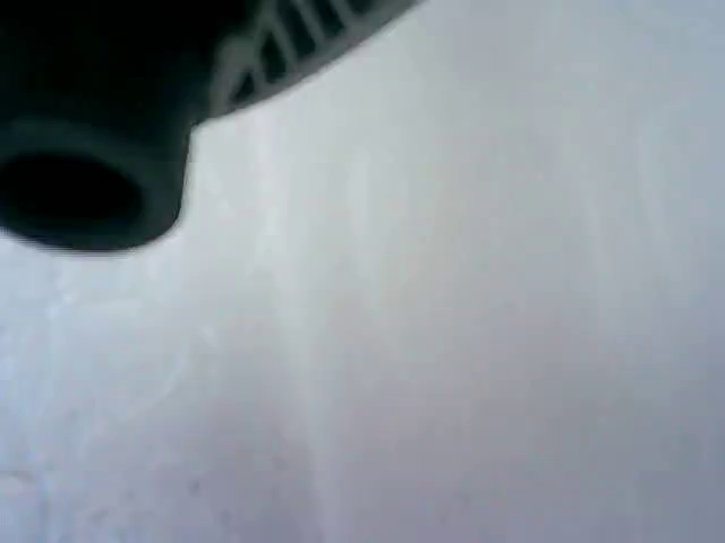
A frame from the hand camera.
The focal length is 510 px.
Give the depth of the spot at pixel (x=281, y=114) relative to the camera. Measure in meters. It's roughly 0.216 m from the lens.
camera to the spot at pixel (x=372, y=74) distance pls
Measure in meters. It's about 0.209 m away.
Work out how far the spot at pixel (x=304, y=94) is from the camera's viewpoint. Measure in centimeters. 21.3 cm.
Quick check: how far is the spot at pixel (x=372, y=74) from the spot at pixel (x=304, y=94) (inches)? The distance is about 1.1 in.
